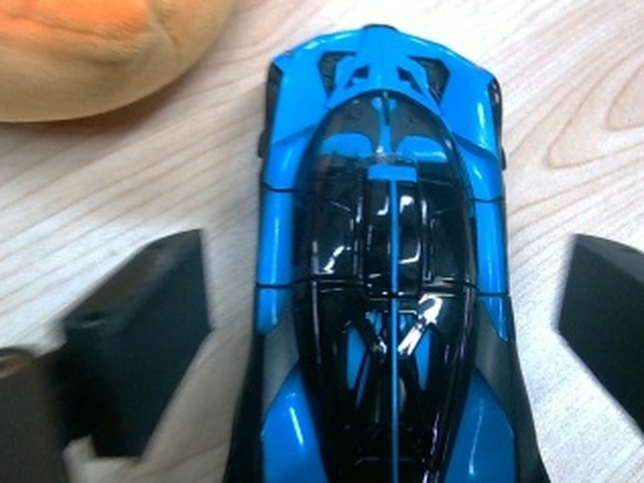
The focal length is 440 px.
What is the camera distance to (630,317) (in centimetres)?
7.2

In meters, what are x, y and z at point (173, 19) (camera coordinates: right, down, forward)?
(-0.038, -0.057, 0.114)

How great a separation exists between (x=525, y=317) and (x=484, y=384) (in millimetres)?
41

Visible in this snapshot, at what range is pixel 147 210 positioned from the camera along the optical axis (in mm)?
137

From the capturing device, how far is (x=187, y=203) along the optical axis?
0.137 metres

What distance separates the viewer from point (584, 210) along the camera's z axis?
0.138m

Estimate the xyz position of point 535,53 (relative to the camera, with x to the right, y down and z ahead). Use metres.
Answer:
(0.078, -0.069, 0.156)

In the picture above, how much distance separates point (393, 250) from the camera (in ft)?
0.320

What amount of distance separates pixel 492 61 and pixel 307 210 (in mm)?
99

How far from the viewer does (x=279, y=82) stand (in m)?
0.120

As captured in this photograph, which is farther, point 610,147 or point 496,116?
point 610,147

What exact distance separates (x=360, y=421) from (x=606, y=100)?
0.463 feet

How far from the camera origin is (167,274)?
7.8cm

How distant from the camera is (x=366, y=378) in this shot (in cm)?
9.3

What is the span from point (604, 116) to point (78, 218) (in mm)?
177

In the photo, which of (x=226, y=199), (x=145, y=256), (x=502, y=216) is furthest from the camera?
(x=226, y=199)

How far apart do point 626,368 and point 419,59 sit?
9.6cm

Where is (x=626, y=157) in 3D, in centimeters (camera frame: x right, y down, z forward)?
(10.4, -2.9, 14.4)

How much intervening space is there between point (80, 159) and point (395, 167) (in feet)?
0.330

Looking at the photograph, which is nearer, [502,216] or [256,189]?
[502,216]

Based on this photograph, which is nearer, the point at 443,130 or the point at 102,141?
the point at 443,130

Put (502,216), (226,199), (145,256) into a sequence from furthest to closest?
(226,199) → (502,216) → (145,256)

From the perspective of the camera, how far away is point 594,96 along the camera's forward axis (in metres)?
0.151
